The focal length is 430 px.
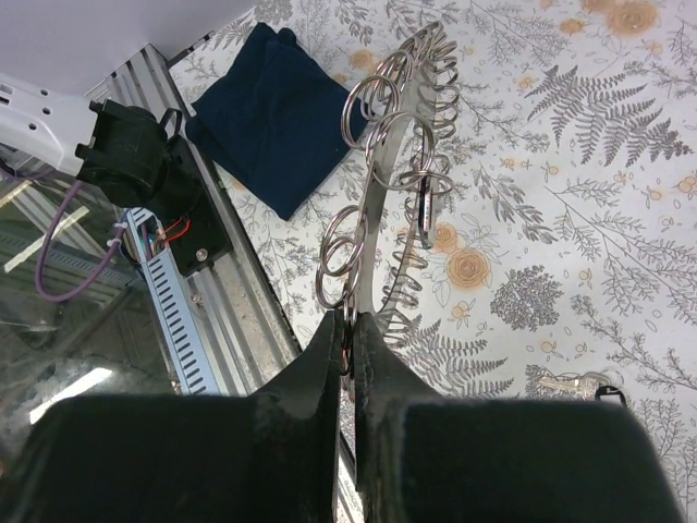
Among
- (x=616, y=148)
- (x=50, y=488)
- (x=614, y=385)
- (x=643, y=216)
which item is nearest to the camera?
(x=50, y=488)

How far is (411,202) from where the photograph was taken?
44.3cm

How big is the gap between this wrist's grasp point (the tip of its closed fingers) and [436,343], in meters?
0.26

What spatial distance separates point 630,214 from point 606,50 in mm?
182

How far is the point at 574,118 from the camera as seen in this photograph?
0.42m

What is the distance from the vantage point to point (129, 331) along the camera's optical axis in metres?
0.51

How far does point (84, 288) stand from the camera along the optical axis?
1.748ft

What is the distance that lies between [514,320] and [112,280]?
1.576 feet

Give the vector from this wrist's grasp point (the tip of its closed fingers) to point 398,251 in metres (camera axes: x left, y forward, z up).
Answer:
(-0.047, 0.283, 0.034)

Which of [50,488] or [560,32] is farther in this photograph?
[560,32]

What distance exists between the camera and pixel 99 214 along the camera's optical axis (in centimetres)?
58.7

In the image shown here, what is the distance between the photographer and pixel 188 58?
624 millimetres

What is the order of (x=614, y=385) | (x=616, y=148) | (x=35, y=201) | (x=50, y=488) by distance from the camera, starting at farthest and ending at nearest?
1. (x=35, y=201)
2. (x=616, y=148)
3. (x=614, y=385)
4. (x=50, y=488)

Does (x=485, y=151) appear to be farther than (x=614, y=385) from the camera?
Yes

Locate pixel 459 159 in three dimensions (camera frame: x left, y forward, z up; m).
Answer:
(-0.111, 0.444, 0.111)

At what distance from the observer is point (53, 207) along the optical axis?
62.6 cm

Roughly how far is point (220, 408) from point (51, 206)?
746mm

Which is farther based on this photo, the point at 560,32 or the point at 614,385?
the point at 560,32

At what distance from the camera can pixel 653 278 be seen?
1.170ft

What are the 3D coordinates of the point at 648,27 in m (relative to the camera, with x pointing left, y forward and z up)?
(-0.298, 0.425, 0.240)

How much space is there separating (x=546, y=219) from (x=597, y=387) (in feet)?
0.50

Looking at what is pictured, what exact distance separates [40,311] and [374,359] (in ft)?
2.06

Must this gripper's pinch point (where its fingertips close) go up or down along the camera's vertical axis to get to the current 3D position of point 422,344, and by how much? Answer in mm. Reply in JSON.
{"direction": "down", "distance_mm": 55}

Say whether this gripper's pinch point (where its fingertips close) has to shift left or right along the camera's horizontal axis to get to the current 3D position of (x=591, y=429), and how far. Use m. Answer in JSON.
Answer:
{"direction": "right", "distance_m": 0.019}

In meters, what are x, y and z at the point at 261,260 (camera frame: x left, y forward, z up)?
(0.101, 0.478, 0.006)

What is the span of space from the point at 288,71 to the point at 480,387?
1.299ft

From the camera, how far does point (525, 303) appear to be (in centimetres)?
38.2
